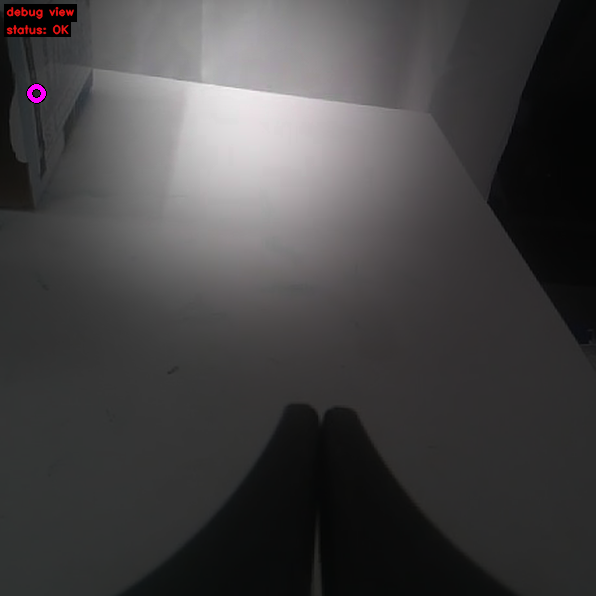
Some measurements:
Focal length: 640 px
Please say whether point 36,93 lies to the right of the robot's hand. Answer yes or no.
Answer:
no
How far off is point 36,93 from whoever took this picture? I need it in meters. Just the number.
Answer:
0.425
